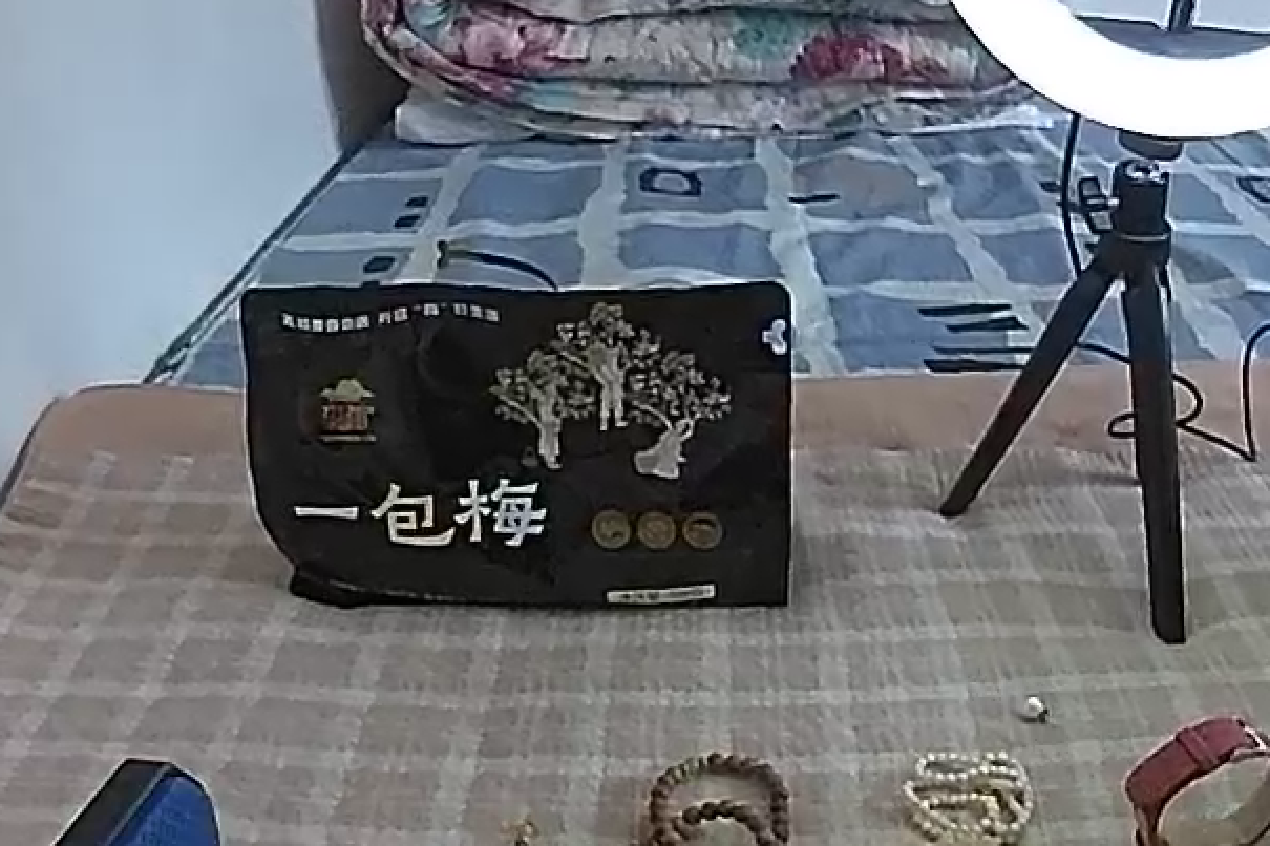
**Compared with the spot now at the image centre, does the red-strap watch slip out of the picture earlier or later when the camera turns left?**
earlier

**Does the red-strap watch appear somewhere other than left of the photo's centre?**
yes

